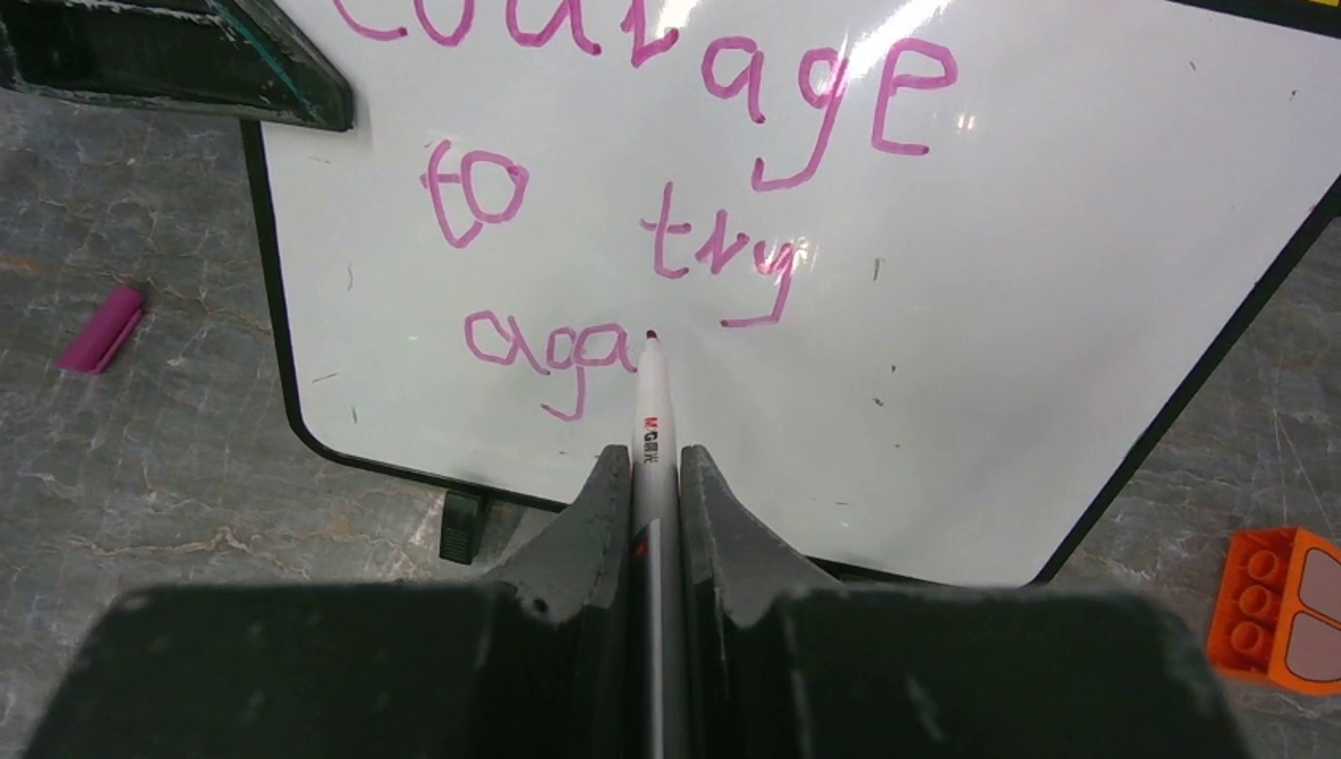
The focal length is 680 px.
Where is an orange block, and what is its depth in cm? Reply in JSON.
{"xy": [1273, 644], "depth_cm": 26.4}
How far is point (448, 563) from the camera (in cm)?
28.0
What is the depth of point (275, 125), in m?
0.20
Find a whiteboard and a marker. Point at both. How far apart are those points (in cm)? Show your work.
Whiteboard: at (1017, 181), depth ≈ 18.2 cm
Marker: at (658, 585), depth ≈ 10.2 cm
Gap across the image ≈ 12.7 cm
Depth gap = 18.2 − 10.2 = 8.0 cm
Total distance = √(gap across the image² + depth gap²) = √(12.7² + 8.0²) = 15.0 cm
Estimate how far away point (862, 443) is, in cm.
23.3
